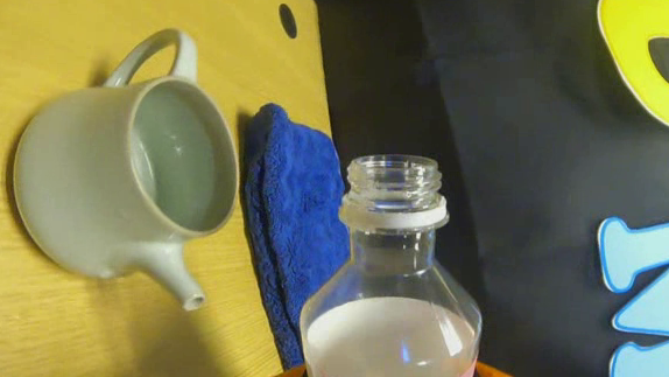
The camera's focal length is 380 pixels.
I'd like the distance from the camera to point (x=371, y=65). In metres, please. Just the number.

0.553

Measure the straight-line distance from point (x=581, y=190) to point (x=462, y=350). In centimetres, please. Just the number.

44.6

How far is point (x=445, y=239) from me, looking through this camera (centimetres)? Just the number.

47.5

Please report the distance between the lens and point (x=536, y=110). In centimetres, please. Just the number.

46.0

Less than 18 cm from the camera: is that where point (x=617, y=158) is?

No

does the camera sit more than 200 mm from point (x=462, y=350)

No

